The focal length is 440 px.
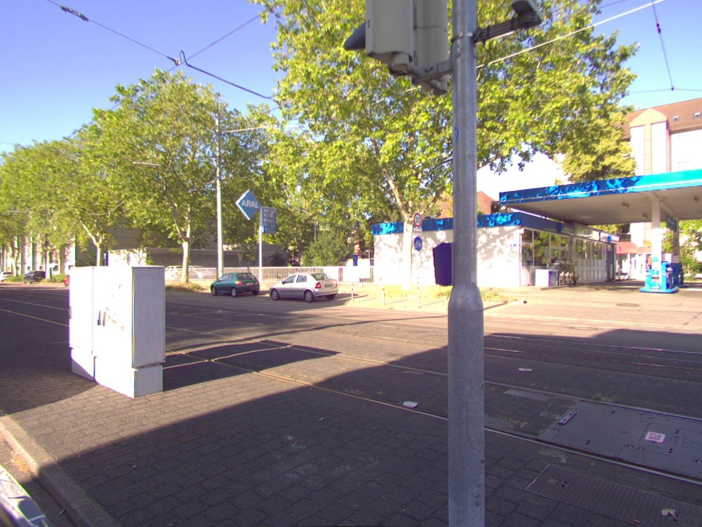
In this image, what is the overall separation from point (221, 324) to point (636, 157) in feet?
180

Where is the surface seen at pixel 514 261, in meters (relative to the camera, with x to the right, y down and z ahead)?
(8.55, -0.11, 22.91)

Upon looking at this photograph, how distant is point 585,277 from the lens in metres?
32.9

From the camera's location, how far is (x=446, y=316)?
47.6ft

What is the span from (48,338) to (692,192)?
24808 mm

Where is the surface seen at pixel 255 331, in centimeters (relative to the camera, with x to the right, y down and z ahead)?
(-210, 146, 964)

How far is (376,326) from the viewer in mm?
10675

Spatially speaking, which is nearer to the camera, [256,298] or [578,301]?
[578,301]

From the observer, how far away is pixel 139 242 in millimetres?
68695

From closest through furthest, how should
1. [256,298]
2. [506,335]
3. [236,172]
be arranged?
[506,335], [256,298], [236,172]

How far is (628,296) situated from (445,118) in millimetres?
20789

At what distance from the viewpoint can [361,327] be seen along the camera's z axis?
10.1m

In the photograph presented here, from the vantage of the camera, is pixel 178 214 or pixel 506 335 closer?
pixel 506 335

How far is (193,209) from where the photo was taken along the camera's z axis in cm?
3525

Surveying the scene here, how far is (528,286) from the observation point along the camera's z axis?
23.6 m

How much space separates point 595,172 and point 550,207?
3273 centimetres

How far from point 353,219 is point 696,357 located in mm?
52106

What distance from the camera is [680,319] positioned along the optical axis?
12.5 meters

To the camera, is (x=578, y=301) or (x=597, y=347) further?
(x=578, y=301)

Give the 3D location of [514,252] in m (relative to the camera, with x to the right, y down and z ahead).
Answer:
(8.54, -0.56, 22.93)

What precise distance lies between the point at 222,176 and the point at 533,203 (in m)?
22.0

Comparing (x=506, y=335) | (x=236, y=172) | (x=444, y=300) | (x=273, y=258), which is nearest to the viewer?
(x=506, y=335)

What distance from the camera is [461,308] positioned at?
1690cm
